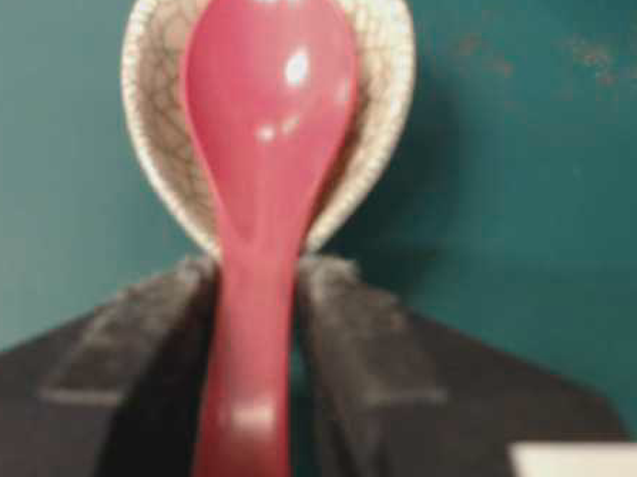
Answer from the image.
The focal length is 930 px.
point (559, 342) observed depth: 19.8 centimeters
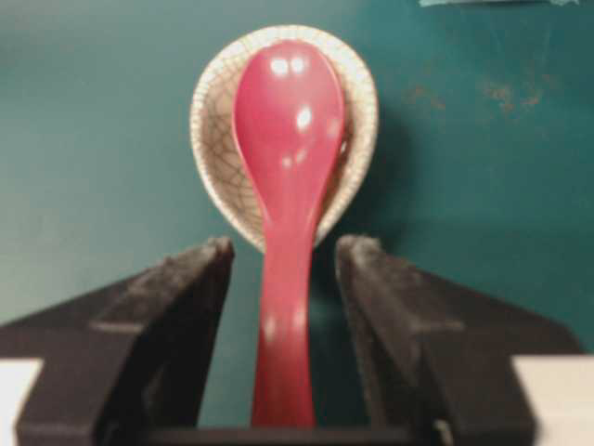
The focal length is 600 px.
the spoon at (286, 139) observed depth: 20.1 centimeters
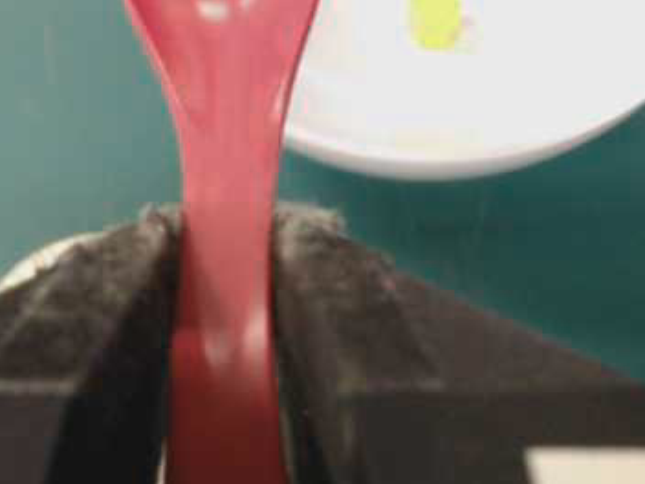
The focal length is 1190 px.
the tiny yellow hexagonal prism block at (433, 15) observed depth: 33.7 centimeters
